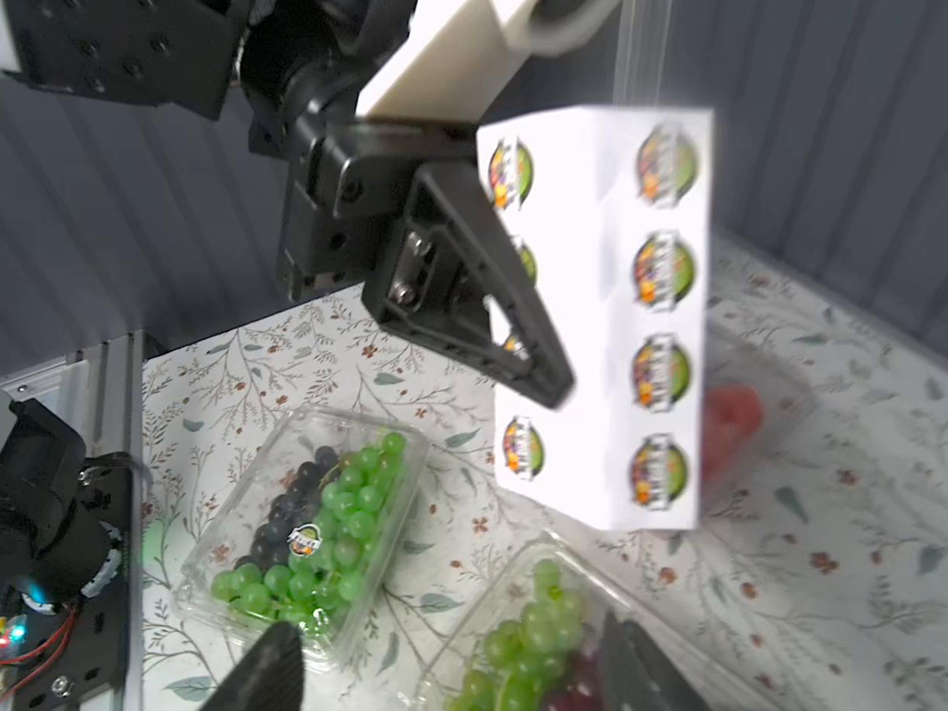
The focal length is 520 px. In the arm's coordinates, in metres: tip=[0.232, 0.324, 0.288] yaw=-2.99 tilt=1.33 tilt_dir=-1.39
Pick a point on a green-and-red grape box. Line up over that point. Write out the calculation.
Green-and-red grape box: pixel (531, 693)
Where the gripper would land: below the image
Offset right in the image ~ 0.017 m
Offset up in the image ~ 0.068 m
Image right, in the arm's axes = (cos(yaw), sin(yaw)) = (cos(-2.99), sin(-2.99)) = (-0.989, -0.151)
Image up, in the arm's axes = (-sin(yaw), cos(yaw)) = (0.151, -0.989)
Move = offset right * image right + offset up * image up = 0.017 * (-0.989, -0.151) + 0.068 * (0.151, -0.989) = (-0.007, -0.070) m
New position = tip + move = (0.232, 0.324) + (-0.007, -0.070) = (0.225, 0.254) m
Length of the move = sqrt((-0.007)**2 + (-0.070)**2) = 0.070 m
Lined up before moving (within 0.02 m)? 0.070 >= 0.02, so no
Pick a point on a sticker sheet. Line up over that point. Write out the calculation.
Sticker sheet: pixel (631, 287)
Where the gripper would land: below the image
Offset right in the image ~ 0.050 m
Offset up in the image ~ 0.089 m
Image right, in the arm's axes = (cos(yaw), sin(yaw)) = (cos(-2.99), sin(-2.99)) = (-0.989, -0.151)
Image up, in the arm's axes = (-sin(yaw), cos(yaw)) = (0.151, -0.989)
Move = offset right * image right + offset up * image up = 0.050 * (-0.989, -0.151) + 0.089 * (0.151, -0.989) = (-0.036, -0.096) m
New position = tip + move = (0.232, 0.324) + (-0.036, -0.096) = (0.196, 0.228) m
Length of the move = sqrt((-0.036)**2 + (-0.096)**2) = 0.103 m
Lined up before moving (within 0.02 m)? 0.103 >= 0.02, so no
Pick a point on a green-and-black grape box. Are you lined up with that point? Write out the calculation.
Green-and-black grape box: pixel (305, 526)
Where the gripper would land: below the image
Offset right in the image ~ -0.137 m
Offset up in the image ~ 0.171 m
Image right, in the arm's axes = (cos(yaw), sin(yaw)) = (cos(-2.99), sin(-2.99)) = (-0.989, -0.151)
Image up, in the arm's axes = (-sin(yaw), cos(yaw)) = (0.151, -0.989)
Move = offset right * image right + offset up * image up = -0.137 * (-0.989, -0.151) + 0.171 * (0.151, -0.989) = (0.161, -0.148) m
New position = tip + move = (0.232, 0.324) + (0.161, -0.148) = (0.393, 0.176) m
Length of the move = sqrt(0.161**2 + (-0.148)**2) = 0.219 m
Lined up (within 0.02 m)? 0.219 >= 0.02, so no
